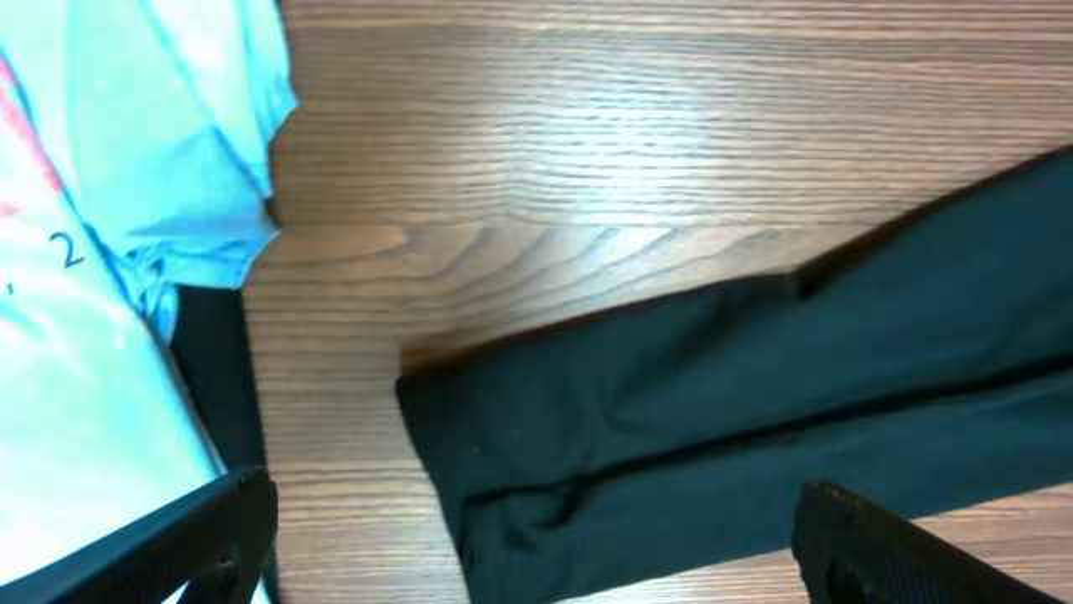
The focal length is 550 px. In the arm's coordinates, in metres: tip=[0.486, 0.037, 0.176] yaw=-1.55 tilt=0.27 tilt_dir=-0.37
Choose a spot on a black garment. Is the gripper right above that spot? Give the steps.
Black garment: pixel (624, 437)
Where the gripper would land: (499, 295)
Error right in the image ≈ 0.067 m
Error up in the image ≈ -0.078 m
Image right, in the arm's axes = (cos(yaw), sin(yaw)) = (cos(-1.55), sin(-1.55)) = (0.021, -1.000)
Image up, in the arm's axes = (-sin(yaw), cos(yaw)) = (1.000, 0.021)
Move = error right × image right + error up × image up = 0.067 × (0.021, -1.000) + (-0.078) × (1.000, 0.021) = (-0.077, -0.069) m
Goal = tip + move = (0.486, 0.037) + (-0.077, -0.069) = (0.409, -0.032) m
Length of the move = √((-0.077)² + (-0.069)²) = 0.103 m
Lined up (within 0.02 m)? 0.103 ≥ 0.02, so no
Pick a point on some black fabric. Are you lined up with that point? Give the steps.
Black fabric: pixel (210, 343)
Where the gripper would land: (499, 295)
Error right in the image ≈ -0.137 m
Error up in the image ≈ -0.020 m
Image right, in the arm's axes = (cos(yaw), sin(yaw)) = (cos(-1.55), sin(-1.55)) = (0.021, -1.000)
Image up, in the arm's axes = (-sin(yaw), cos(yaw)) = (1.000, 0.021)
Move = error right × image right + error up × image up = -0.137 × (0.021, -1.000) + (-0.020) × (1.000, 0.021) = (-0.023, 0.137) m
Goal = tip + move = (0.486, 0.037) + (-0.023, 0.137) = (0.463, 0.174) m
Length of the move = √((-0.023)² + 0.137²) = 0.139 m
Lined up (within 0.02 m)? 0.139 ≥ 0.02, so no
